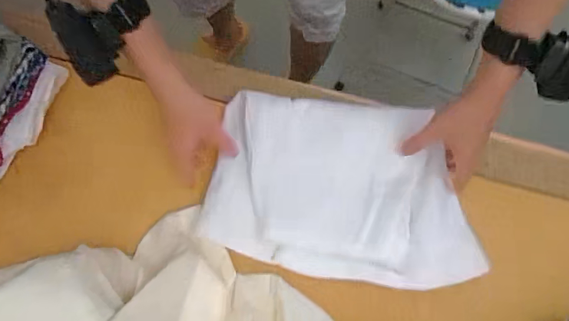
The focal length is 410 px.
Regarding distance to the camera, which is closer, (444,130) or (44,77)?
(444,130)

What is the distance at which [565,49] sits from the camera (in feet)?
1.178

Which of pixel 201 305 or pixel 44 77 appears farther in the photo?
pixel 44 77

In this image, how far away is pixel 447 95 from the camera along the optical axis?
1.027 metres

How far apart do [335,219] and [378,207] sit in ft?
0.178

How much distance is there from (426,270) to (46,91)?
0.544 meters

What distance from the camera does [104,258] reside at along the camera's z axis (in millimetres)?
480

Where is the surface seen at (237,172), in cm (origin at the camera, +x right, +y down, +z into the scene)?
(-5.8, 1.5, 51.6)

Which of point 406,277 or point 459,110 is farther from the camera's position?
point 406,277

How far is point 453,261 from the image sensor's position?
50.7 cm

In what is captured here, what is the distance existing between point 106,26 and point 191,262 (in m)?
0.277

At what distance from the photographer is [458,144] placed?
463 millimetres

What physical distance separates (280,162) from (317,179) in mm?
52

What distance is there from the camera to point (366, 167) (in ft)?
1.714

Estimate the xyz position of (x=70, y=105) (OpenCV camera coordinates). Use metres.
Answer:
(-0.334, -0.086, 0.648)

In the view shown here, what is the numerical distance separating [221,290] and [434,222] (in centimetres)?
27.5

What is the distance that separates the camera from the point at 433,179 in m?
0.531

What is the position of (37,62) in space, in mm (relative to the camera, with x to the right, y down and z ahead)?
(-321, -127, 539)

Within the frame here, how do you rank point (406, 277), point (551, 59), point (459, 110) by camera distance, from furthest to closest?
point (406, 277), point (459, 110), point (551, 59)

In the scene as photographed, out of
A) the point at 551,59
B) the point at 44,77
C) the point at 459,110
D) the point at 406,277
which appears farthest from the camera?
the point at 44,77

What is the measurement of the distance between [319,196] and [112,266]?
0.257m

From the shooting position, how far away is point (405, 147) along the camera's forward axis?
500 mm

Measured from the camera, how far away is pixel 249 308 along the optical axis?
0.506 metres
